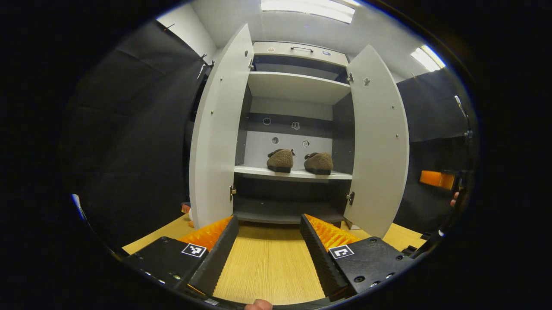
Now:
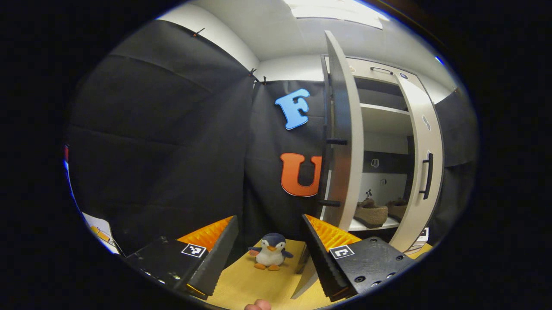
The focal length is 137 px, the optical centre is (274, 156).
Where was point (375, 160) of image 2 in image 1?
[295, 123]
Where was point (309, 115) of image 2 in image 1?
hidden
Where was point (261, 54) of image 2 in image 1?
[219, 42]
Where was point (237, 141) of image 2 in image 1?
[179, 114]
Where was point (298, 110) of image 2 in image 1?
hidden
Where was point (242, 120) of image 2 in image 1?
[185, 97]
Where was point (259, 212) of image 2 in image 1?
hidden
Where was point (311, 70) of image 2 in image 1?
hidden
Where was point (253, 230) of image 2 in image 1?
hidden
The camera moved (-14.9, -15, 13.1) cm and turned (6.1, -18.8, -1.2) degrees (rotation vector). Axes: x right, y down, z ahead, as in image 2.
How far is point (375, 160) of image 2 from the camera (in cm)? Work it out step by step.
Same point in image 1: (295, 123)
Lens distortion: too large to triangulate
Depth by eye ≈ 57.1 cm
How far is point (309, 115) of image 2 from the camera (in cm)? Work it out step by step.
Same point in image 1: hidden, so can't triangulate
Depth by eye ≈ 99.9 cm
